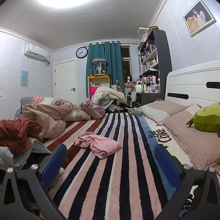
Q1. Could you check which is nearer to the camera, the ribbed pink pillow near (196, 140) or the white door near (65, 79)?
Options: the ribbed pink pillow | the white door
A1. the ribbed pink pillow

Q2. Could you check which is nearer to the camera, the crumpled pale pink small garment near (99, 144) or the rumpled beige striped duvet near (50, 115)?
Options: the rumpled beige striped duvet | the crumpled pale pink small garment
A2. the crumpled pale pink small garment

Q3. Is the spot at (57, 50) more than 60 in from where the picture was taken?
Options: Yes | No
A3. Yes

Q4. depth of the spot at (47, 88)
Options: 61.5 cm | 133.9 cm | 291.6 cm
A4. 291.6 cm

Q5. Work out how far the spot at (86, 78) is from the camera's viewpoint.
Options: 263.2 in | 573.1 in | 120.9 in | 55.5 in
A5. 120.9 in

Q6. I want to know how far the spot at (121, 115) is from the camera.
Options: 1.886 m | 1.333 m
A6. 1.333 m

